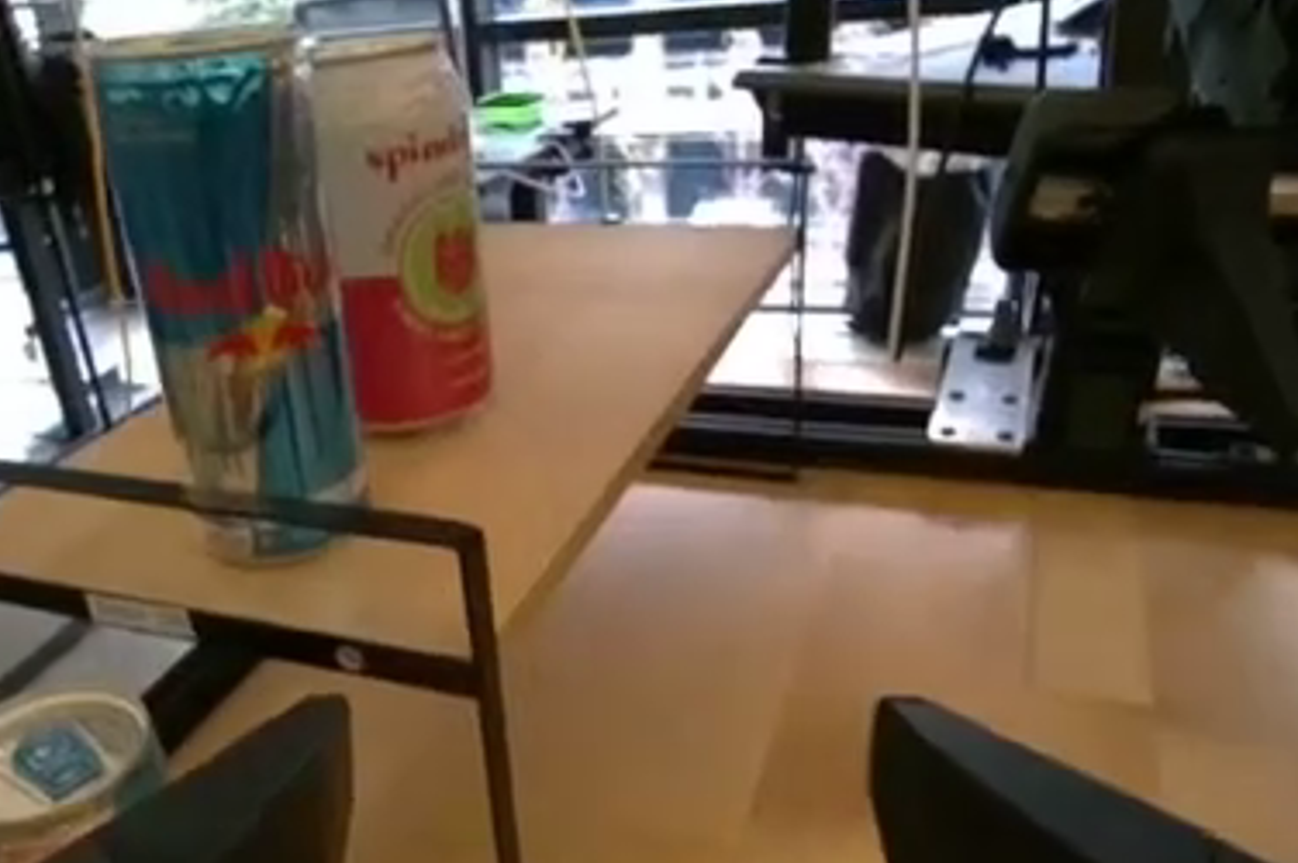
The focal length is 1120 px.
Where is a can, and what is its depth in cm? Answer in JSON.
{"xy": [198, 91], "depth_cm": 25.0}
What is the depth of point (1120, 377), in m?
0.586
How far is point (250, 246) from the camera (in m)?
0.271
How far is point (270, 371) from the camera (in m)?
0.288
